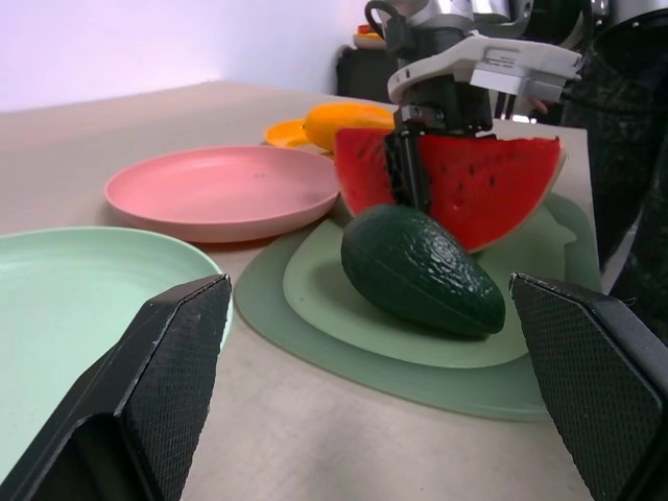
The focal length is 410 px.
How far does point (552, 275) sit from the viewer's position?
260 mm

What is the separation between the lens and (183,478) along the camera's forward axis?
0.071 metres

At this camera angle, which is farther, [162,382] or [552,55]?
[552,55]

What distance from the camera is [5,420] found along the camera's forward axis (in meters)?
0.157

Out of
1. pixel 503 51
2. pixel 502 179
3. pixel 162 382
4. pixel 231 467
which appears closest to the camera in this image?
pixel 162 382

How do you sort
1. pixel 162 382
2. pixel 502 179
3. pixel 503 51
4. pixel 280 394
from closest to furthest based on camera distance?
pixel 162 382 → pixel 280 394 → pixel 503 51 → pixel 502 179

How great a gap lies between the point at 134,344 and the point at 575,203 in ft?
1.346

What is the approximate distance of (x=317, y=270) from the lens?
0.257 meters

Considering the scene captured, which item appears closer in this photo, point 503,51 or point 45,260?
point 503,51

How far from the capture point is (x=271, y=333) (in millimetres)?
210

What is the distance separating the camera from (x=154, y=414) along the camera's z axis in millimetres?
63

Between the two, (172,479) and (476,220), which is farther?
(476,220)

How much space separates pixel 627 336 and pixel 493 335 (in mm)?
151

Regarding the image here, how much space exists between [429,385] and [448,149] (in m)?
0.149

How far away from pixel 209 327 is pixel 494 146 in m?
0.212

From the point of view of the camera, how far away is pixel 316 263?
0.869 ft

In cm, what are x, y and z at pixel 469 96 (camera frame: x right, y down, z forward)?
(8.8, -10.3, 26.6)

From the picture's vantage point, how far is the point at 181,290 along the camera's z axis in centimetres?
8.3

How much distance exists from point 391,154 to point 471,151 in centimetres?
5.1

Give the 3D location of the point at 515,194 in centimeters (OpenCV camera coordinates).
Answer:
(10.6, -3.5, 23.9)

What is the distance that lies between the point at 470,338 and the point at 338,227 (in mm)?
140

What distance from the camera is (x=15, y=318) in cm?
20.6

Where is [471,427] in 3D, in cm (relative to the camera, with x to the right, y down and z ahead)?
(5.6, 7.2, 16.8)
